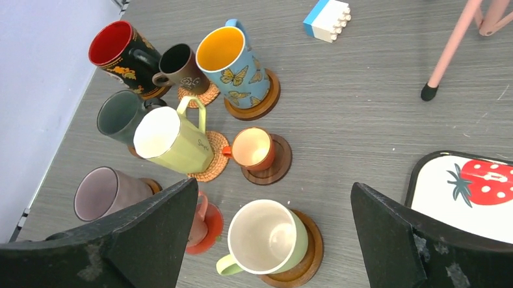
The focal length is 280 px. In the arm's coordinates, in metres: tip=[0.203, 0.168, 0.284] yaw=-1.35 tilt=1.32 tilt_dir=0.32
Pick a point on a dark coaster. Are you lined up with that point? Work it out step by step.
Dark coaster: at (266, 177)
Where the gripper would land if it went straight down: (344, 245)
Gap right in the image: about -0.111 m
Gap up in the image: about 0.107 m
Image right, in the arm's axes = (cos(yaw), sin(yaw)) = (cos(-1.35), sin(-1.35)) = (0.219, -0.976)
Image up, in the arm's axes = (-sin(yaw), cos(yaw)) = (0.976, 0.219)
Move = gap right * image right + gap up * image up = -0.111 * (0.219, -0.976) + 0.107 * (0.976, 0.219) = (0.080, 0.132) m
New position = tip + move = (0.203, 0.168) + (0.080, 0.132) = (0.283, 0.300) m
Length of the move = sqrt(0.080^2 + 0.132^2) = 0.154 m
Lined up (within 0.02 m)? 0.154 >= 0.02, so no
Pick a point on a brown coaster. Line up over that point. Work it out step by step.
Brown coaster: at (249, 114)
Where the gripper would land if it went straight down: (344, 245)
Gap right in the image: about -0.143 m
Gap up in the image: about 0.227 m
Image right, in the arm's axes = (cos(yaw), sin(yaw)) = (cos(-1.35), sin(-1.35)) = (0.219, -0.976)
Image up, in the arm's axes = (-sin(yaw), cos(yaw)) = (0.976, 0.219)
Move = gap right * image right + gap up * image up = -0.143 * (0.219, -0.976) + 0.227 * (0.976, 0.219) = (0.190, 0.189) m
New position = tip + move = (0.203, 0.168) + (0.190, 0.189) = (0.393, 0.357) m
Length of the move = sqrt(0.190^2 + 0.189^2) = 0.268 m
Lined up to begin with (within 0.02 m)? 0.268 >= 0.02, so no
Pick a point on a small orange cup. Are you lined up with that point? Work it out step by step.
Small orange cup: at (251, 151)
Where the gripper would land if it went straight down: (344, 245)
Gap right in the image: about -0.114 m
Gap up in the image: about 0.129 m
Image right, in the arm's axes = (cos(yaw), sin(yaw)) = (cos(-1.35), sin(-1.35)) = (0.219, -0.976)
Image up, in the arm's axes = (-sin(yaw), cos(yaw)) = (0.976, 0.219)
Move = gap right * image right + gap up * image up = -0.114 * (0.219, -0.976) + 0.129 * (0.976, 0.219) = (0.101, 0.140) m
New position = tip + move = (0.203, 0.168) + (0.101, 0.140) = (0.304, 0.308) m
Length of the move = sqrt(0.101^2 + 0.140^2) = 0.173 m
Lined up (within 0.02 m)? 0.173 >= 0.02, so no
